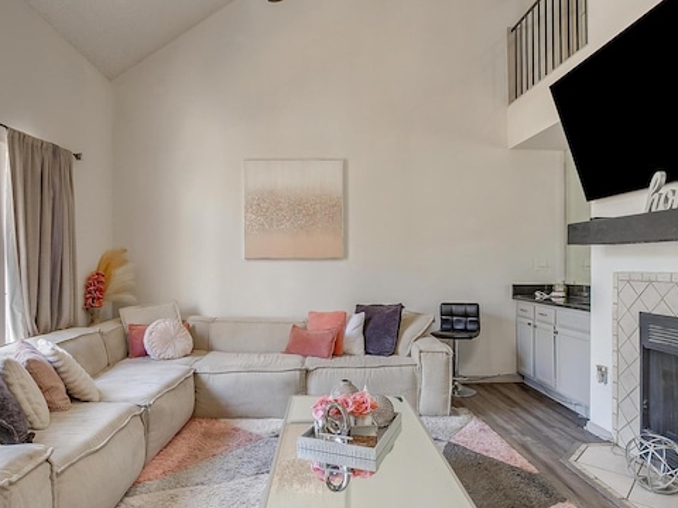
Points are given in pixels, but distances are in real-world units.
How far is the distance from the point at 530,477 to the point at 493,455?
0.98 feet

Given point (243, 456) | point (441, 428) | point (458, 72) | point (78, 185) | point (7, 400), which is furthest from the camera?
point (458, 72)

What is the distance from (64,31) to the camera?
348 cm

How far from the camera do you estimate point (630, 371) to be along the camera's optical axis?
292 cm

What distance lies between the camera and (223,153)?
4.41 m

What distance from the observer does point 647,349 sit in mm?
2798

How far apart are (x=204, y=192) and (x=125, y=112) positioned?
1.12m

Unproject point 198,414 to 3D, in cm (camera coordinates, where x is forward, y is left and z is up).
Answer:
(332, 106, -120)

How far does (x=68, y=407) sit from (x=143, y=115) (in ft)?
9.98

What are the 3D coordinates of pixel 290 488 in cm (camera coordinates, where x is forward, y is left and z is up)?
(162, 18, -85)

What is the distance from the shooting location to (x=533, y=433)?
3.16 meters

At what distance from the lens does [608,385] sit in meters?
3.13

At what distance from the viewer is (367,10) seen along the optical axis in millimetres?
4506

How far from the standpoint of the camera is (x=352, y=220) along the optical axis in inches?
175

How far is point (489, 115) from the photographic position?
457 centimetres

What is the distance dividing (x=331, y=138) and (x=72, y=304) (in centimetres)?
273

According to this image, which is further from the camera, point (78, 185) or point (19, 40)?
point (78, 185)

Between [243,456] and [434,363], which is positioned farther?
[434,363]

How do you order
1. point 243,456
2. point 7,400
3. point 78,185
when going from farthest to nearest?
point 78,185
point 243,456
point 7,400

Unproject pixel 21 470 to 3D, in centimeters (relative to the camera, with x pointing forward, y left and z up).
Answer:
(146, 107, -73)

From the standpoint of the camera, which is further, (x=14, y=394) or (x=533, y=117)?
(x=533, y=117)

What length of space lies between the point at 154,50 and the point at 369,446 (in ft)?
13.7

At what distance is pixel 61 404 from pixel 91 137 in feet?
8.57
